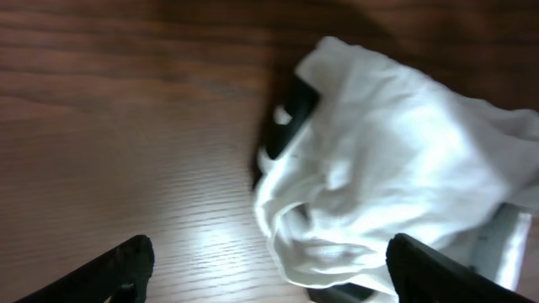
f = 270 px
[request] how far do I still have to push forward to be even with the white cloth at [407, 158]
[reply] 4.6 cm
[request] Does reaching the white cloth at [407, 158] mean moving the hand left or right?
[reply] Right
